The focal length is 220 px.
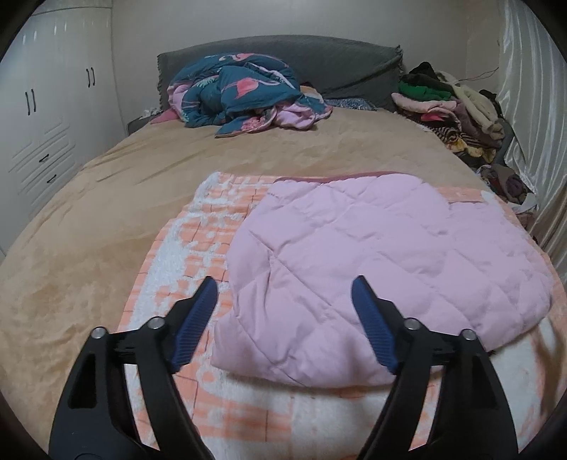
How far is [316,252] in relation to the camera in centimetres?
22.0

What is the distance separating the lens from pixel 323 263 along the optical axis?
8.24 inches

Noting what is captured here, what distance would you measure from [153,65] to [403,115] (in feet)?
7.886

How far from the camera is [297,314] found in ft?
0.577

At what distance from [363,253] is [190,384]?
0.240m

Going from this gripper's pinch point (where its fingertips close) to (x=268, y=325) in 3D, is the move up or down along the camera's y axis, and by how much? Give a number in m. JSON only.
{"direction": "down", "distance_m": 0.051}

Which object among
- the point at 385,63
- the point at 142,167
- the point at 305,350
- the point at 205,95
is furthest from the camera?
the point at 385,63

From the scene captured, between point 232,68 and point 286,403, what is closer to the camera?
point 286,403

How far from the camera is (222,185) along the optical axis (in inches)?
19.62

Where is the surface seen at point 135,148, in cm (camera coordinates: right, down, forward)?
(-74.1, -37.9, 85.7)

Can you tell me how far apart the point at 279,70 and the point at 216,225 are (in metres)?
1.105

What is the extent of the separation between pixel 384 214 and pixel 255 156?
504 millimetres

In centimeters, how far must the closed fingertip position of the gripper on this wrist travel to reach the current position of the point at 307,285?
7.0

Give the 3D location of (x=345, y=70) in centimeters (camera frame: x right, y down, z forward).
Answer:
(50.1, -124.3, 139.6)

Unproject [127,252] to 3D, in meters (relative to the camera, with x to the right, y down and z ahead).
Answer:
(-0.301, 0.054, 0.340)

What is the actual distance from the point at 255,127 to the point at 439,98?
1372 mm

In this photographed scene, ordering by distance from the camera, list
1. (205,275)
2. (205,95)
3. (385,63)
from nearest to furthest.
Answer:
(205,275), (205,95), (385,63)

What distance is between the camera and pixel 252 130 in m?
0.857

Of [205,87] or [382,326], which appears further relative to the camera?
[205,87]

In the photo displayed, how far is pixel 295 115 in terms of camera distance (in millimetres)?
861

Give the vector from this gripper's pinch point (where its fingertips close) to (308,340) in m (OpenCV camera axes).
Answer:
(0.021, 0.062, 0.032)

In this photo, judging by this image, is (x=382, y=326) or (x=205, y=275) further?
(x=205, y=275)

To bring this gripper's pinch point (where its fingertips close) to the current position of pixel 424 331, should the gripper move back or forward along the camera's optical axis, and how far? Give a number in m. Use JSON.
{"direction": "back", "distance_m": 0.069}

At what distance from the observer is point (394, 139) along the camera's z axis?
85.0 cm

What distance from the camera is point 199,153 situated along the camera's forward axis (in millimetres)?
709

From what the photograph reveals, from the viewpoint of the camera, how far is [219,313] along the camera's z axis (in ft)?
0.846

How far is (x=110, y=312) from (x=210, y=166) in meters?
0.492
